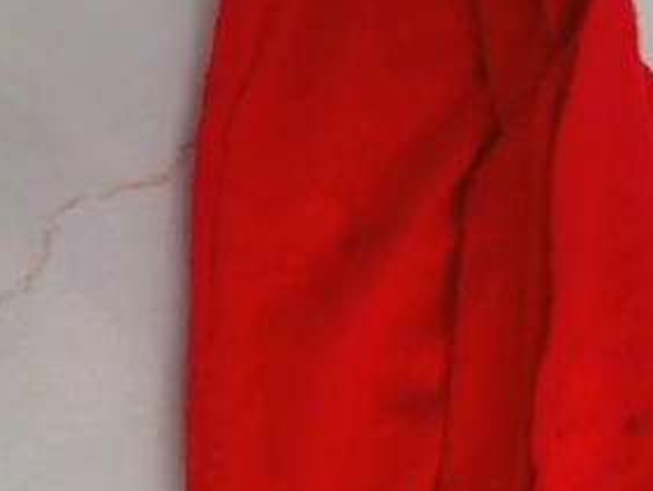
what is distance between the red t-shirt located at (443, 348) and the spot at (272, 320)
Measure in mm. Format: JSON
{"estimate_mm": 46}
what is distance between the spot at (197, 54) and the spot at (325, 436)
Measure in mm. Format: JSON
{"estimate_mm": 94}
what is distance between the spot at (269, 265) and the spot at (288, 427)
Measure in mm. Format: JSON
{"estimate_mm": 37}
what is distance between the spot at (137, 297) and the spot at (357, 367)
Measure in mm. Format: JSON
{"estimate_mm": 56}
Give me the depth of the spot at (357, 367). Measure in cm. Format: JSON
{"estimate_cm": 21.8}
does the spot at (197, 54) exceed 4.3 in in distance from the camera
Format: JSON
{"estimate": true}
